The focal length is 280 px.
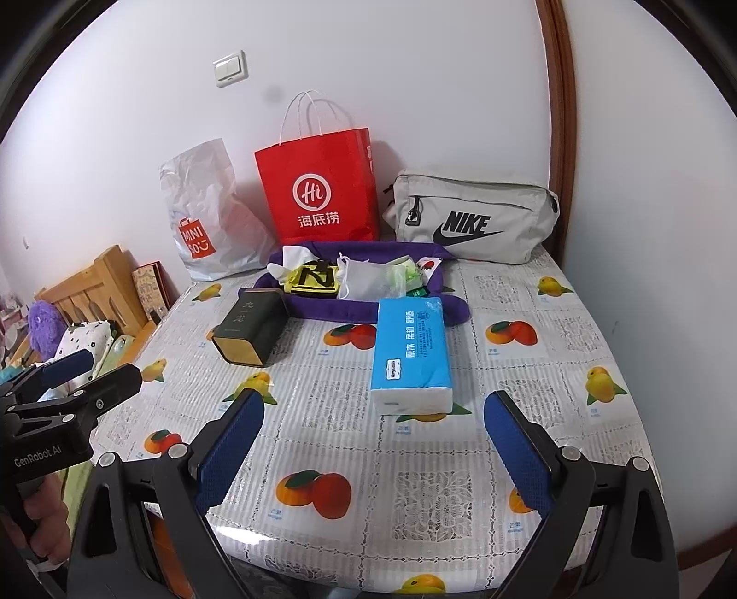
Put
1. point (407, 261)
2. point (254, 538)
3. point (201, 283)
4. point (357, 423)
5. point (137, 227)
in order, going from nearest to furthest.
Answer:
point (254, 538) → point (357, 423) → point (407, 261) → point (201, 283) → point (137, 227)

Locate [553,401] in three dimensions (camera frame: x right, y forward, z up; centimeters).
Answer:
(22.6, 29.3, -11.0)

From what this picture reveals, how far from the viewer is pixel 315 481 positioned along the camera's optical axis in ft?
0.858

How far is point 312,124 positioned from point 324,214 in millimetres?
242

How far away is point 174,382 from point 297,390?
240 mm

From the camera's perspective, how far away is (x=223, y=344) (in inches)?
15.06

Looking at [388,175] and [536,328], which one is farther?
[388,175]

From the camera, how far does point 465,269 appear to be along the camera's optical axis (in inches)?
20.99

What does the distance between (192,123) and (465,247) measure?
2.569ft

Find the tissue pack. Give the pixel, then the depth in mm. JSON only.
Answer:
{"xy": [410, 355], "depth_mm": 311}

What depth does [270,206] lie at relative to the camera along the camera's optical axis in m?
0.582

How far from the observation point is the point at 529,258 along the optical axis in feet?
1.811

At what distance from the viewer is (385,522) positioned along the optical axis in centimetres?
21.9

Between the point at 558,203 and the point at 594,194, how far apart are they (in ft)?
0.340

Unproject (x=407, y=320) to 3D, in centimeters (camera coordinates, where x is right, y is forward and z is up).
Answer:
(4.2, 35.5, -0.9)

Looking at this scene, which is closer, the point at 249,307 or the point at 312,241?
the point at 249,307

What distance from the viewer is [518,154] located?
56.7cm

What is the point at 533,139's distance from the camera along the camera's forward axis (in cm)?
53.5
